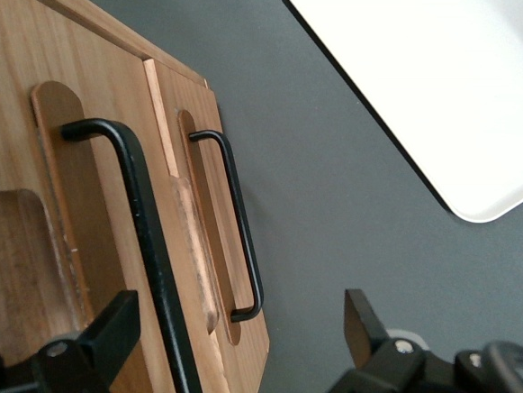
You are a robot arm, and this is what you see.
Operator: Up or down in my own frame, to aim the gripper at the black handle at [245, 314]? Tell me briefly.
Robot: Go down.
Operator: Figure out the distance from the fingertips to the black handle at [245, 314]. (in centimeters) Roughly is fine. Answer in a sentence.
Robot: The distance from the fingertips to the black handle at [245, 314] is 16 cm.
